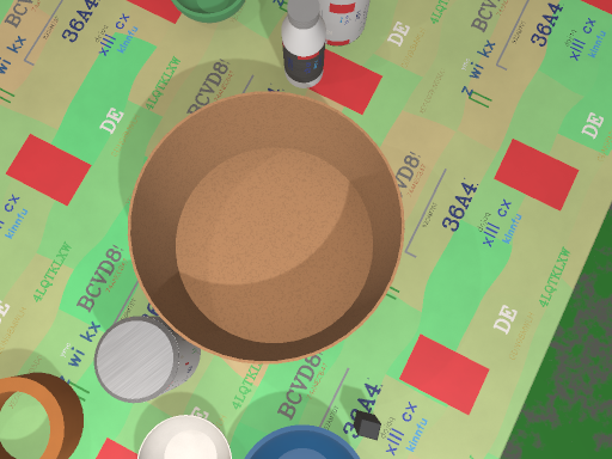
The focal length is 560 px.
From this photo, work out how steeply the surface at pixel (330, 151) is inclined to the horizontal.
approximately 83 degrees

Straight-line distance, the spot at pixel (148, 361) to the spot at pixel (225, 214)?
approximately 18.6cm

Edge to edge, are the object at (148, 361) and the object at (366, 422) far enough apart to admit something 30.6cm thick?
no

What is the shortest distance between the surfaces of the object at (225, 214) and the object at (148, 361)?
approximately 0.7cm

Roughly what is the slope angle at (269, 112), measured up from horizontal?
approximately 88 degrees

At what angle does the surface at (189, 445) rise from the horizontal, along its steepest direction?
approximately 0 degrees

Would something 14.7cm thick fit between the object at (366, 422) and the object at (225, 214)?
no

